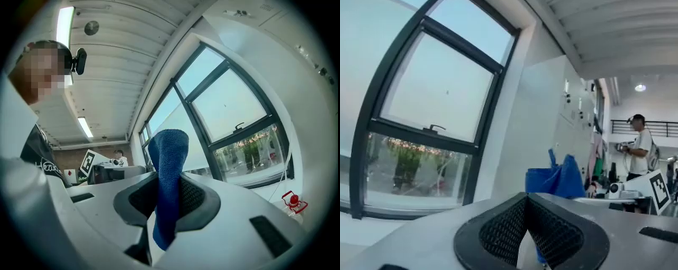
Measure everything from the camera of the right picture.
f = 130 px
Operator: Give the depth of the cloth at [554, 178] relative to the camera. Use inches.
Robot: Approximately 6.1 in.
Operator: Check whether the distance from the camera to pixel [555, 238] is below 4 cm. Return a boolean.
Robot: False
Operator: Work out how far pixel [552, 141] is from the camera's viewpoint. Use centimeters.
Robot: Approximately 70.8 cm.
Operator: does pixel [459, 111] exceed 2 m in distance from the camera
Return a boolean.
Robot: False
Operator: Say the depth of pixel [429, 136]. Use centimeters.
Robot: Approximately 91.0 cm.
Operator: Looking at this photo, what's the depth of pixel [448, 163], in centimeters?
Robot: Approximately 114.4 cm.
